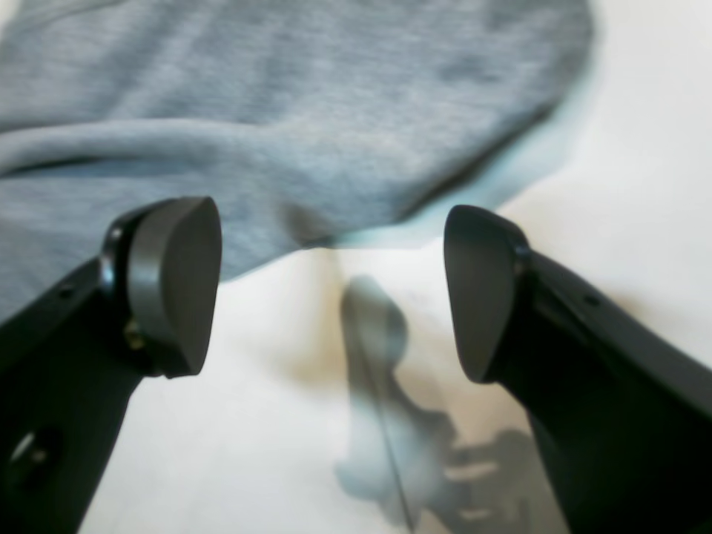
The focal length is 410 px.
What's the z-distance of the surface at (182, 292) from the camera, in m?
Around 0.080 metres.
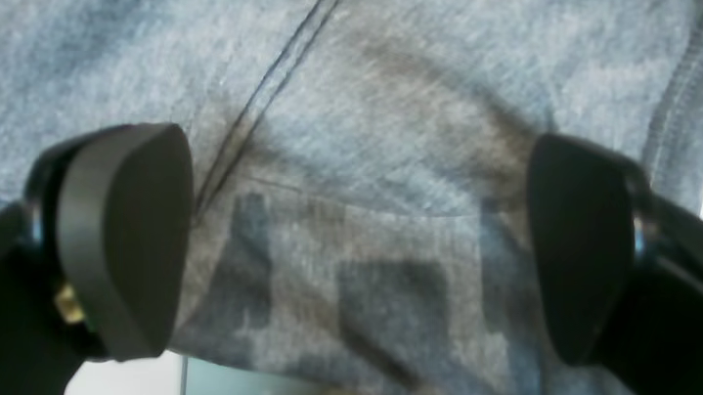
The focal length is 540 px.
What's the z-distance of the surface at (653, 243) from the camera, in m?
Around 0.067 metres.
